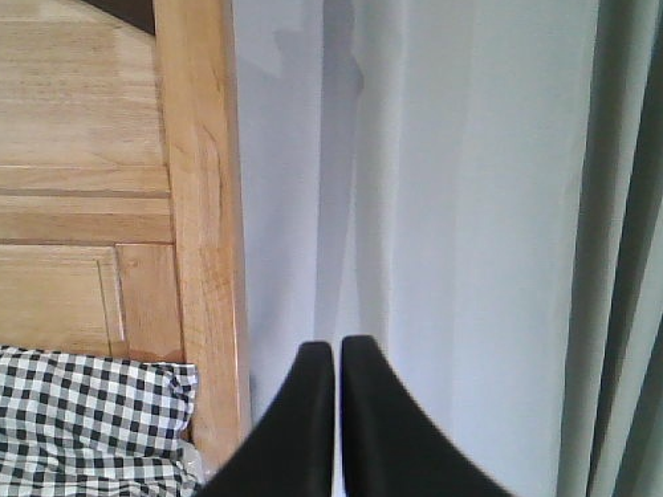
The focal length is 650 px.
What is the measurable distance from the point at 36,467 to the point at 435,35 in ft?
2.03

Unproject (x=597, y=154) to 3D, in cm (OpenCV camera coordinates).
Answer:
(33.5, -11.9, 82.6)

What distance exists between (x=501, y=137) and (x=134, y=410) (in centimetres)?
52.6

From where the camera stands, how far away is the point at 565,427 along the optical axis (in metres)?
1.00

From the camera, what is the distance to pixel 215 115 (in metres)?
0.62

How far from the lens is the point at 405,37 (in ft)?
2.44

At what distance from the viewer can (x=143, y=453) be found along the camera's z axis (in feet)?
2.33

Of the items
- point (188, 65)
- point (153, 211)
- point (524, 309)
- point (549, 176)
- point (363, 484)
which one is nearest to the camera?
point (363, 484)

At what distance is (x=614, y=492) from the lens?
3.643 ft

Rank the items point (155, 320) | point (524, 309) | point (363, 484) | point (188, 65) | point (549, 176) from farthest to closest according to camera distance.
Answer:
1. point (524, 309)
2. point (549, 176)
3. point (155, 320)
4. point (188, 65)
5. point (363, 484)

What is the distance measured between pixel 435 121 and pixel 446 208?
4.54 inches

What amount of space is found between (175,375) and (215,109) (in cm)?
30.4

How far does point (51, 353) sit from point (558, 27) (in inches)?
25.93

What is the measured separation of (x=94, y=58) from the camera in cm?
61.9

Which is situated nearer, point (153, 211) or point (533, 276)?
point (153, 211)

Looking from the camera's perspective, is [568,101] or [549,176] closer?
[568,101]

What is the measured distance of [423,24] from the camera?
743mm

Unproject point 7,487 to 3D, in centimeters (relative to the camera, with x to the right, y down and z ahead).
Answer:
(-30.0, 22.0, 62.2)

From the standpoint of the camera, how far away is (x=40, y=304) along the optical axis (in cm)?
72.6

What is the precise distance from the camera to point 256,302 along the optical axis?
2.725 feet

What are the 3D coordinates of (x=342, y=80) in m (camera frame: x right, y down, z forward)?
(0.013, -0.194, 0.748)

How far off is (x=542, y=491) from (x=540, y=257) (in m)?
0.39

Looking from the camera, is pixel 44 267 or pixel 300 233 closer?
pixel 44 267
